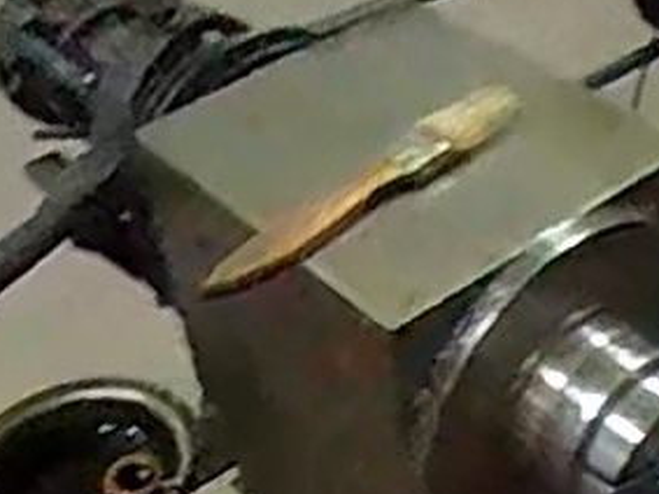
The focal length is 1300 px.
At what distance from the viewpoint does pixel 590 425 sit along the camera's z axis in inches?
18.48

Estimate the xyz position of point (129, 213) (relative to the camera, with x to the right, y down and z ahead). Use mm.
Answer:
(-101, -16, 672)

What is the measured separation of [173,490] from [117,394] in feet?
0.282

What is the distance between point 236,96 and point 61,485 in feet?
1.188

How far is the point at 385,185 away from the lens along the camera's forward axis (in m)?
0.495

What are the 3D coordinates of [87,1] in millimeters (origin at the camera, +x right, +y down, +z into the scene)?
(-133, -135, 745)

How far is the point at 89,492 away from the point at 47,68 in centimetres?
27.4

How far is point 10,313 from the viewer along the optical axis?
64.6 centimetres

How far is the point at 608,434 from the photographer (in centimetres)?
46.3

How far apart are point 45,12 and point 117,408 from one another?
0.776 feet

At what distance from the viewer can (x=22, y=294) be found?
0.650 metres

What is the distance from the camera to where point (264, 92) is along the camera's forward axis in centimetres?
58.7

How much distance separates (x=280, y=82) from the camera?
0.595 meters

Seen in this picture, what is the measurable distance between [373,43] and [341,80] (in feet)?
0.081

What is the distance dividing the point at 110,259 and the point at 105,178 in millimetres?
55

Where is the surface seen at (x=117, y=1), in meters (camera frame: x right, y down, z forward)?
(-0.119, -0.138, 0.761)

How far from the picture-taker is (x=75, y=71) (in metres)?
0.777

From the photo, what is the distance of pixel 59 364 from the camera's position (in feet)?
2.427
